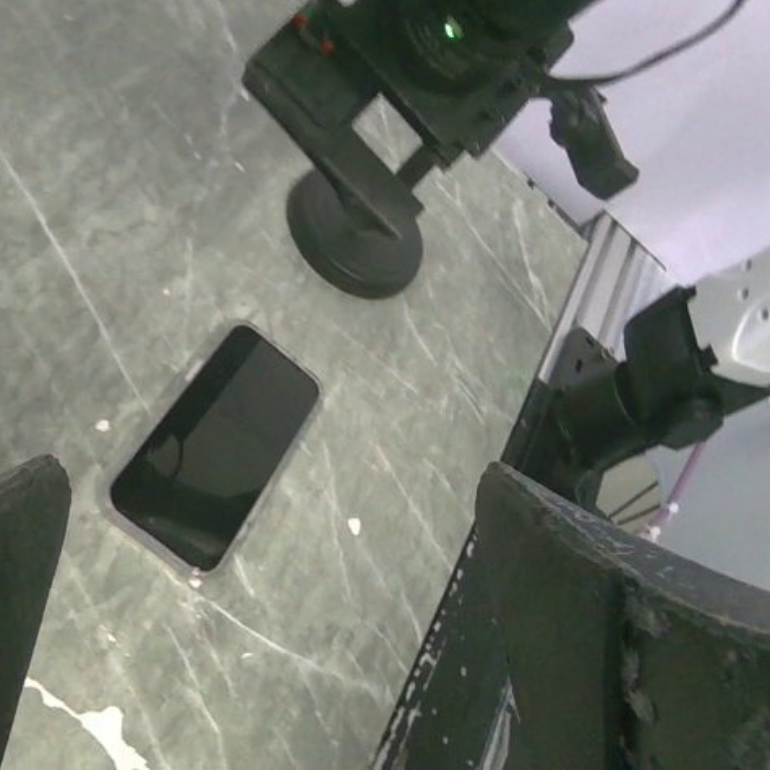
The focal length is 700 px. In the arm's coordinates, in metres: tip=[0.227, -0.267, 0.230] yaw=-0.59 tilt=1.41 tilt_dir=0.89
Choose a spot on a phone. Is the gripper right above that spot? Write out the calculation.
Phone: at (187, 487)
Spot straight below the gripper: (58, 628)
Offset right in the picture ≈ 0.051 m
Offset up in the picture ≈ 0.074 m
Picture right, in the arm's axes = (cos(yaw), sin(yaw)) = (cos(-0.59), sin(-0.59)) = (0.831, -0.556)
Picture up, in the arm's axes = (-sin(yaw), cos(yaw)) = (0.556, 0.831)
Move = offset right * picture right + offset up * picture up = 0.051 * (0.831, -0.556) + 0.074 * (0.556, 0.831) = (0.084, 0.033) m
Target = tip + move = (0.227, -0.267) + (0.084, 0.033) = (0.311, -0.234) m
Distance to move = sqrt(0.084^2 + 0.033^2) = 0.090 m
Lined up (within 0.02 m)? 0.090 >= 0.02, so no
